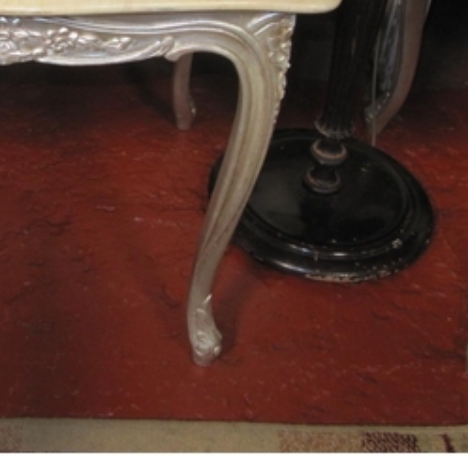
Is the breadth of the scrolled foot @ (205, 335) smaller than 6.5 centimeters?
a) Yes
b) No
a
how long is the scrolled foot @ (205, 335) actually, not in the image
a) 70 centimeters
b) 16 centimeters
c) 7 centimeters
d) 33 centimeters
c
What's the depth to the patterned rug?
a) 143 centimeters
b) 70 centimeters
a
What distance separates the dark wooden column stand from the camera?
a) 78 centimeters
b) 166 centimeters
b
